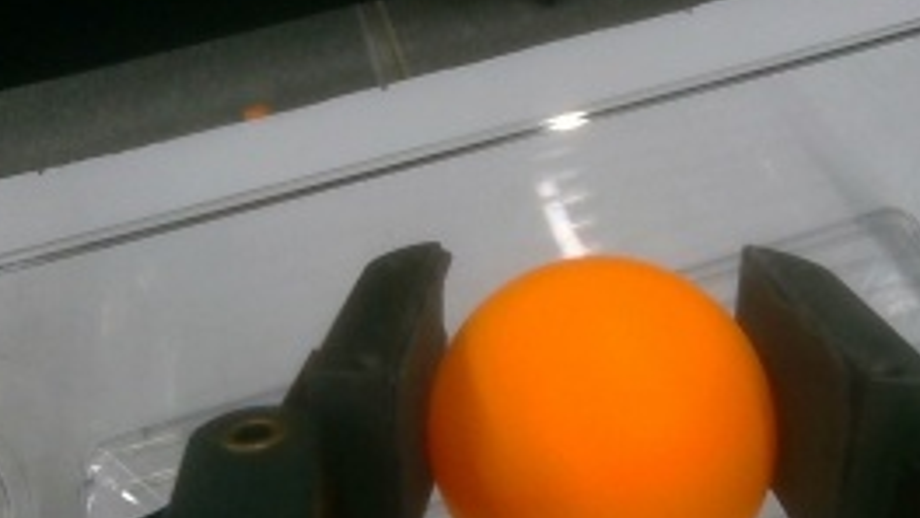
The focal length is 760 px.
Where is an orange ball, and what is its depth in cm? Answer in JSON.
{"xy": [543, 463], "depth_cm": 7.9}
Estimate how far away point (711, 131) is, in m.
0.184
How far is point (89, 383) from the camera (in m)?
0.183
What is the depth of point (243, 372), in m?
0.200
